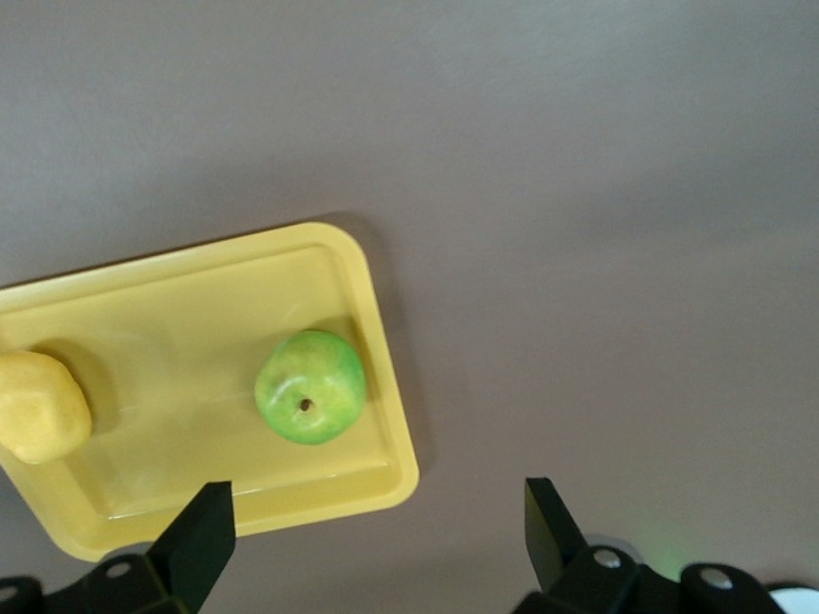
**Is the separation between the apple at pixel (311, 386) and the tool tip below 40 cm?
A) No
B) Yes**
B)

